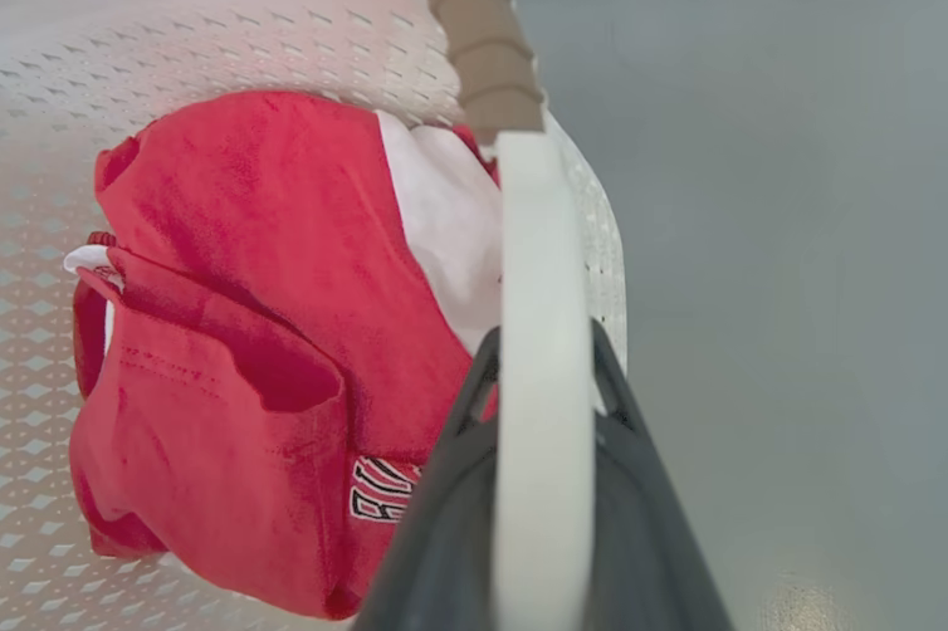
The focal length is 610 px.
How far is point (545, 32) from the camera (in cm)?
41.5
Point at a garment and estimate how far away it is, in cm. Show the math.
Location: (273, 361)
Endpoints: (195, 571), (338, 105)
Span in pixels = sqrt((338 - 195)^2 + (571 - 105)^2) = 487 px
Actual span ≈ 14.5 cm
Depth = focal length * actual span / span in pixels = 610 * 14.5 / 487 = 18.2 cm
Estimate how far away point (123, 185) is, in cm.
19.5
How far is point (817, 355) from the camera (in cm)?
33.7
